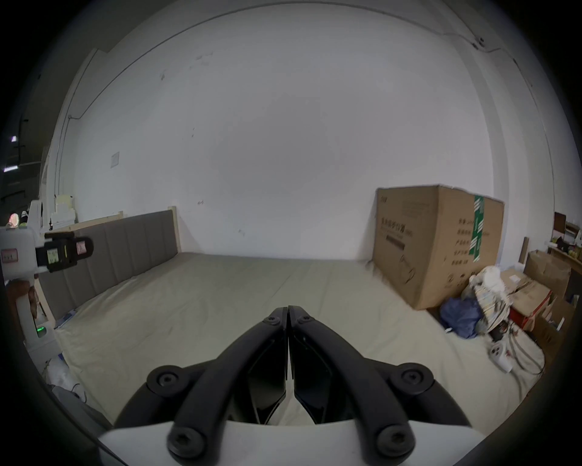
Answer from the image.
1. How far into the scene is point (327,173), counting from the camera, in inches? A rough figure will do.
Roughly 42 in.
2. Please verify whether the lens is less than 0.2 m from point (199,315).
No.
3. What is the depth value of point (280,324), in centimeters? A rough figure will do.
I'd say 8 cm.
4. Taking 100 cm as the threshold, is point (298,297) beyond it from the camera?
No.
